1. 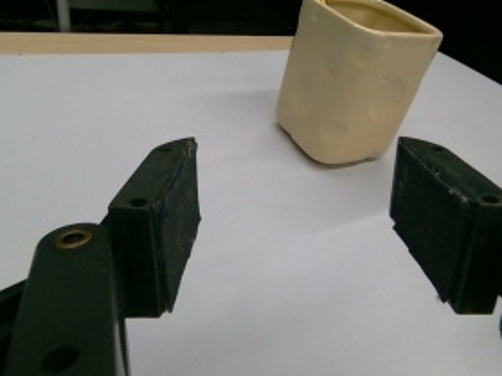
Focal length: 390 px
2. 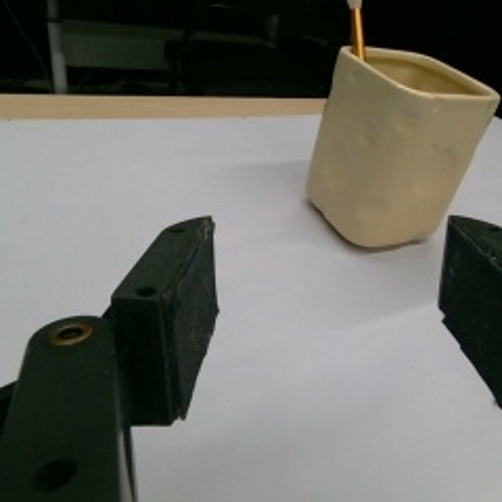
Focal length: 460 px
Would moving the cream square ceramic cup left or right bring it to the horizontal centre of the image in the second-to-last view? left
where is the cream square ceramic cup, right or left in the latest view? right
